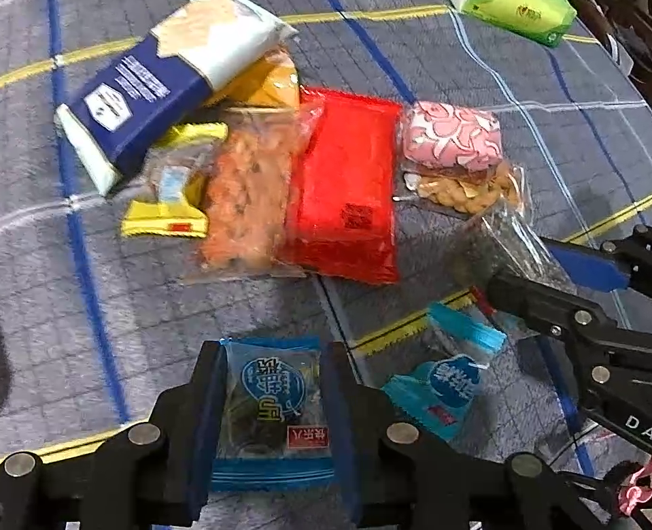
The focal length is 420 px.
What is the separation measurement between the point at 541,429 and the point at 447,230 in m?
0.123

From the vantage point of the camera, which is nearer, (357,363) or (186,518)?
(186,518)

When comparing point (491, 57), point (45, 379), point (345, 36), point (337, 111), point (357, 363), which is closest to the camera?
point (45, 379)

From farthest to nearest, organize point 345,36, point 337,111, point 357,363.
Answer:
point 345,36, point 337,111, point 357,363

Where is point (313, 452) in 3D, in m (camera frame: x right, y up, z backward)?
(-0.002, -0.054, -0.113)

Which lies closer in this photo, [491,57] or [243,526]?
[243,526]

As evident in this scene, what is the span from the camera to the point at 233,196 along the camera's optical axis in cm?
17.4

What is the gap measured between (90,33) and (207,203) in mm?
164

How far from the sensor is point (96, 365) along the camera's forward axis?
0.150 meters

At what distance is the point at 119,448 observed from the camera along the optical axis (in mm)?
69

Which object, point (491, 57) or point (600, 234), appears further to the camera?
point (491, 57)

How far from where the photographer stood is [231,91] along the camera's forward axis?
0.204 metres

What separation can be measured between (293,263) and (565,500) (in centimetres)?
13.8

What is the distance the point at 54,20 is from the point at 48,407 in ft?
0.835

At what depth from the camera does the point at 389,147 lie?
0.700 ft

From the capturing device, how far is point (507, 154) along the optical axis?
0.854 feet

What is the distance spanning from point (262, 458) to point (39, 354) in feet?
0.360

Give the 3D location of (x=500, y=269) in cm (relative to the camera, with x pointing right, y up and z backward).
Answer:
(7.6, -0.3, -17.2)

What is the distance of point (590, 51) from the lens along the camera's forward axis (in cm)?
40.4

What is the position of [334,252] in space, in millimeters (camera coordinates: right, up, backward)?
(4, 6, -185)

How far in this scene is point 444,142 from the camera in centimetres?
19.3

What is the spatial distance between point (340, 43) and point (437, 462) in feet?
0.875

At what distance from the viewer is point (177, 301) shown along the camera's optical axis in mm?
170
